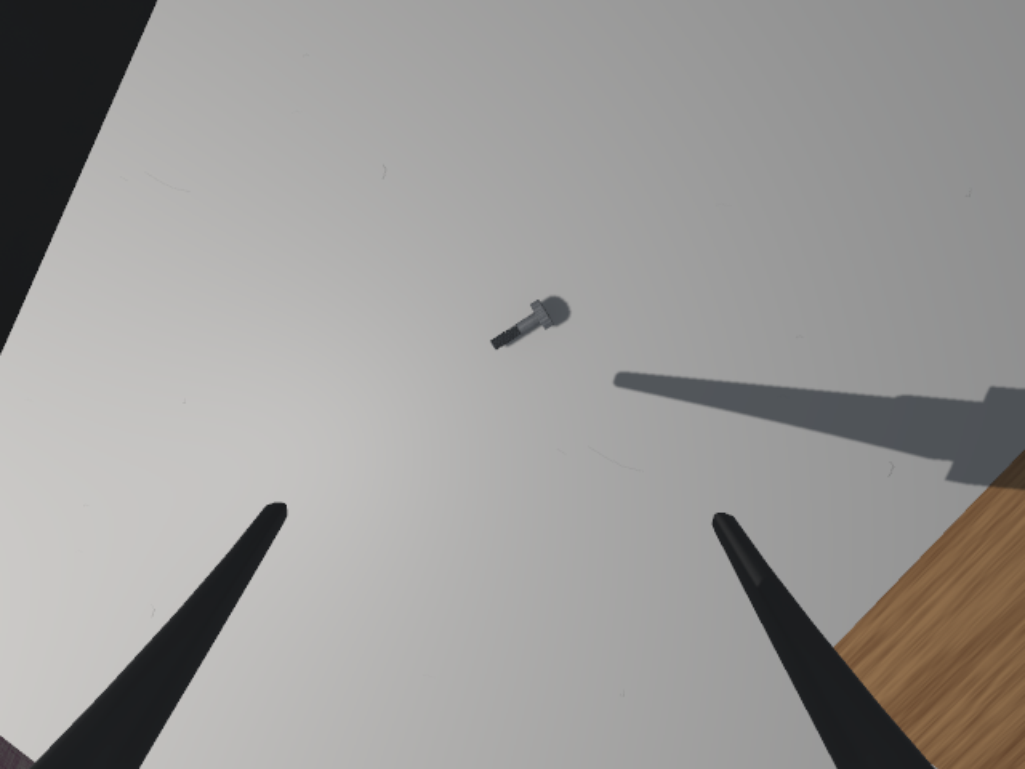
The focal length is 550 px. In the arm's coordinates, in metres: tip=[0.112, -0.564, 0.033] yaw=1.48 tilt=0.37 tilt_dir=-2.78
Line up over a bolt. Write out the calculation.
Bolt: pixel (524, 326)
Where the gripper would land: (543, 441)
Gap right in the image ≈ -0.008 m
Gap up in the image ≈ 0.048 m
Image right, in the arm's axes = (cos(yaw), sin(yaw)) = (cos(1.48), sin(1.48)) = (0.091, 0.996)
Image up, in the arm's axes = (-sin(yaw), cos(yaw)) = (-0.996, 0.091)
Move = gap right × image right + gap up × image up = -0.008 × (0.091, 0.996) + 0.048 × (-0.996, 0.091) = (-0.049, -0.004) m
Target = tip + move = (0.112, -0.564) + (-0.049, -0.004) = (0.063, -0.568) m
Distance to move = √((-0.049)² + (-0.004)²) = 0.049 m
Already lined up (within 0.02 m)? 0.049 ≥ 0.02, so no
